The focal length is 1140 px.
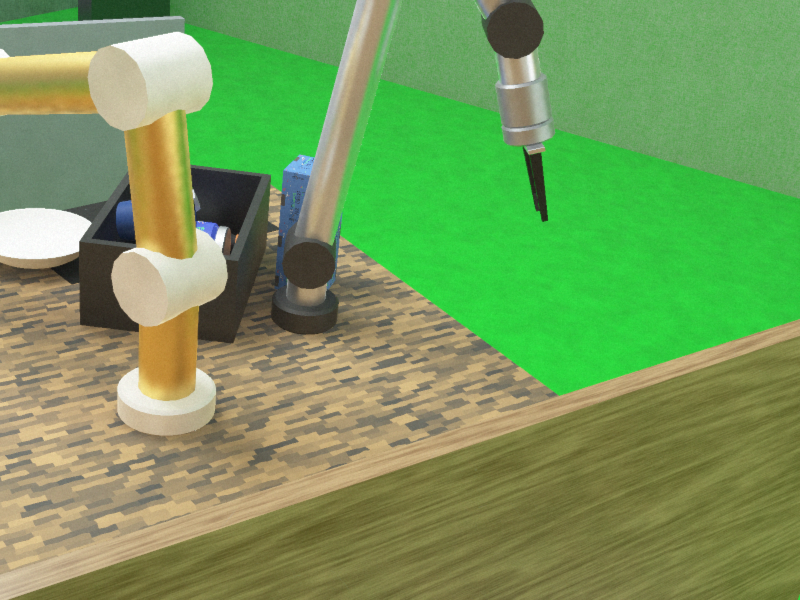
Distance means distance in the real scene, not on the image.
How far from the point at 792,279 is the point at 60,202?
2380mm

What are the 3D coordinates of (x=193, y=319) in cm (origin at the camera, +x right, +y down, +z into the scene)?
(-22.8, 2.2, 125.8)

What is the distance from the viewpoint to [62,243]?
1666 mm

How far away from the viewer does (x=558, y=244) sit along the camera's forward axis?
11.917 ft

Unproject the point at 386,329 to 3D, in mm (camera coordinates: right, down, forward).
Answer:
(-19, 41, 1564)

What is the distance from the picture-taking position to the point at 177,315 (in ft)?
4.06

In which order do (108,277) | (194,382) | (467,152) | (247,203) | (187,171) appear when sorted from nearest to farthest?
(187,171)
(194,382)
(108,277)
(247,203)
(467,152)

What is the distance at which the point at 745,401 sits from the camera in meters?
0.96

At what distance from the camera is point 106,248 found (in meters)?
1.43

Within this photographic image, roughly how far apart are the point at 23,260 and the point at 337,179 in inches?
17.93

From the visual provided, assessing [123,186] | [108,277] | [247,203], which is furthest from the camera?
[247,203]

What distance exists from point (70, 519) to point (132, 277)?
0.848ft

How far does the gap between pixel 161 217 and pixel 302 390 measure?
0.32 meters

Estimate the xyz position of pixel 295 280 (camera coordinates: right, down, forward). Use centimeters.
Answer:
(-13.7, -2.6, 149.1)

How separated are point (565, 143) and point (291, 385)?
10.805 ft

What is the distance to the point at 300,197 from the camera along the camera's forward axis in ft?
5.11

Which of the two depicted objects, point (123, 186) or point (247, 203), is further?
point (247, 203)

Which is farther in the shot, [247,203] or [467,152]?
[467,152]

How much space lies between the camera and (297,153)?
4074 mm

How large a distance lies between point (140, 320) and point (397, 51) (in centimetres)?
385.0

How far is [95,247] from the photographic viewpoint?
142.5 cm

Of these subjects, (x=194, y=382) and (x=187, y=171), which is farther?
(x=194, y=382)

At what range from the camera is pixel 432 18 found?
4771 millimetres
